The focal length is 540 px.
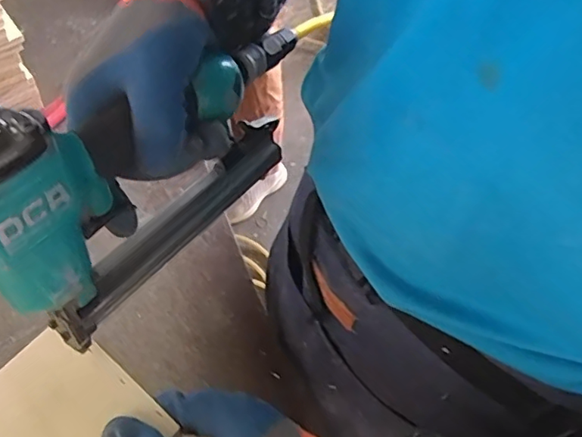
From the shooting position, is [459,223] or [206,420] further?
[206,420]

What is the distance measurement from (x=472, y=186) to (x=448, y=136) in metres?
0.03

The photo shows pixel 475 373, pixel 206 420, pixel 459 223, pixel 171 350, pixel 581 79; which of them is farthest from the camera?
pixel 171 350

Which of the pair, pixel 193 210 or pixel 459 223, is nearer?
pixel 459 223

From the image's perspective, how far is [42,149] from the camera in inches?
9.04

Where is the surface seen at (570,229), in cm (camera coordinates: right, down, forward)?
(10.9, 0.4, 23.5)

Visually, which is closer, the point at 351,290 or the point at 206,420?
the point at 206,420

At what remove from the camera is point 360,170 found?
331 mm

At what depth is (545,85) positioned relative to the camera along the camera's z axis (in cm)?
21.7

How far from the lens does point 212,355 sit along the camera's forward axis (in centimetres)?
55.8

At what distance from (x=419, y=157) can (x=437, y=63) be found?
1.86 inches

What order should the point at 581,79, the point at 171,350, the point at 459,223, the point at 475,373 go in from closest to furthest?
1. the point at 581,79
2. the point at 459,223
3. the point at 475,373
4. the point at 171,350

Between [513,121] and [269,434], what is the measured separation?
0.684 feet

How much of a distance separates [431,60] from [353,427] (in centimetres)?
37.1

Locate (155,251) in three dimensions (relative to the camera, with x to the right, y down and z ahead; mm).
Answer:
(-91, 22, 347)

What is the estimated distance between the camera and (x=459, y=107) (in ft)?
0.83

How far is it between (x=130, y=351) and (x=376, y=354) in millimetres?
259

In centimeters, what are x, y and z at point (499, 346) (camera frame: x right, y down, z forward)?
(11.5, 7.2, 32.6)

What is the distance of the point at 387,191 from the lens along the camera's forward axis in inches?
12.33

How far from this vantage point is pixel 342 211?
0.36 m

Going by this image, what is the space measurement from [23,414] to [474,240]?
0.937 feet

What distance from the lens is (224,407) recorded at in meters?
0.32

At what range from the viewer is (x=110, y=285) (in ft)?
1.06
